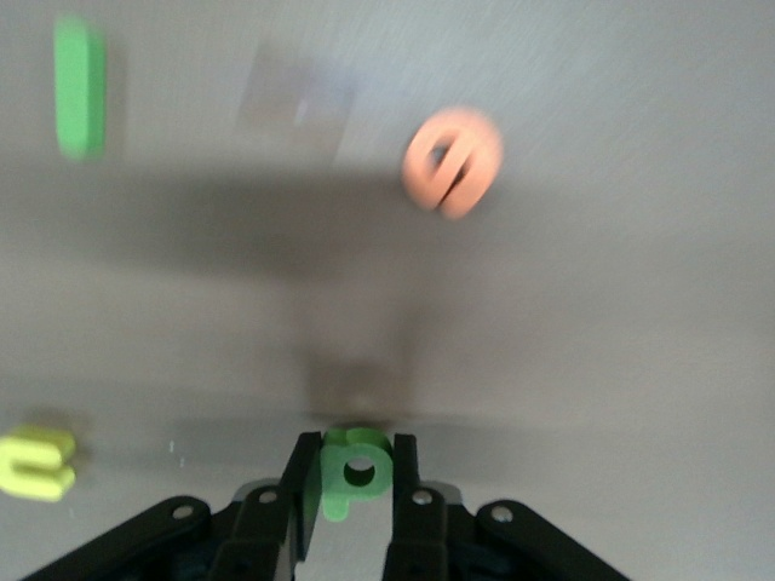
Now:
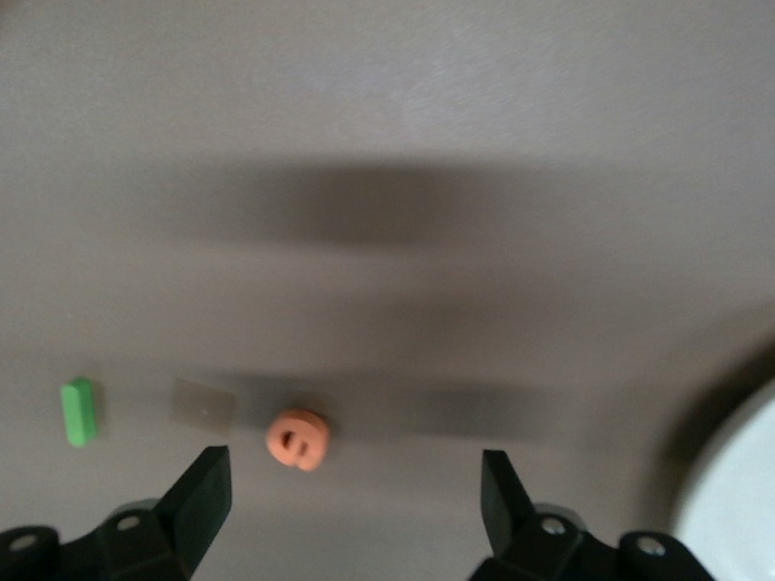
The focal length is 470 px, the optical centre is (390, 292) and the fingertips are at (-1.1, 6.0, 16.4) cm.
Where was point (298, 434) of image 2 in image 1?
[463, 142]
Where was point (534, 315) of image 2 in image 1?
out of view
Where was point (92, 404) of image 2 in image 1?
[104, 77]
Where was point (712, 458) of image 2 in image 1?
out of view
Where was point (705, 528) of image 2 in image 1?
out of view
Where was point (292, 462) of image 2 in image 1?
[436, 202]
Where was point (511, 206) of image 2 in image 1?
out of view
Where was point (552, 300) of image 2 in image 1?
out of view
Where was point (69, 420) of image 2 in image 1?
[65, 101]
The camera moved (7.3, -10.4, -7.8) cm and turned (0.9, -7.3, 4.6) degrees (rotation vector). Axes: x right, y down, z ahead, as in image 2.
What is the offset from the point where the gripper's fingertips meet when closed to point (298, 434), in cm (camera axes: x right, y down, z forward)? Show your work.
Same point in image 1: (463, 142)
Lens distortion: small
Without the rotation = (463, 142) rotated by (-0.9, 7.3, -4.6) degrees = (513, 138)
Disparity in y = 138 - 434 = -296 px
Pixels from centre = 138 - 292 = -154 px
Depth = (focal length · move down - pixels from centre · move ahead) / disparity = (470 · (-10.4) - (-154) · (-7.8)) / (-296) = (-4888 - 1201.2) / (-296) = -6089.2 / (-296) = 20.6 cm
Right of the camera = (x - centre x) · depth / focal length = (298 - 390) · 20.6 / 470 = -4.0 cm
Down from the camera = (y - centre y) · depth / focal length = (434 - 292) · 20.6 / 470 = 6.2 cm
From the fingertips = (right, down, depth) - fingertips = (-4.0, 6.2, 20.6) - (-1.1, 6.0, 16.4) = (-2.9, 0.2, 4.2) cm
Between the fingers? no
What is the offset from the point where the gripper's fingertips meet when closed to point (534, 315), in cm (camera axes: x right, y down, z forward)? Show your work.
Same point in image 1: out of view, so can't triangulate
Depth ≈ 18.7 cm
Right of the camera = (x - centre x) · depth / focal length = (534 - 390) · 18.7 / 470 = 5.7 cm
Down from the camera = (y - centre y) · depth / focal length = (315 - 292) · 18.7 / 470 = 0.9 cm
From the fingertips = (right, down, depth) - fingertips = (5.7, 0.9, 18.7) - (-1.1, 6.0, 16.4) = (6.8, -5.1, 2.3) cm
Between the fingers? no
